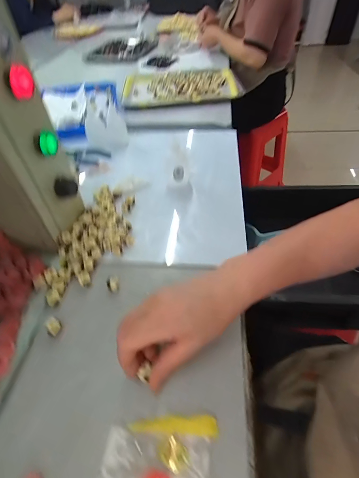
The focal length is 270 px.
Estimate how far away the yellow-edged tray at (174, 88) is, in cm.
81.4
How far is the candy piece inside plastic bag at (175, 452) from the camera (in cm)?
23.1
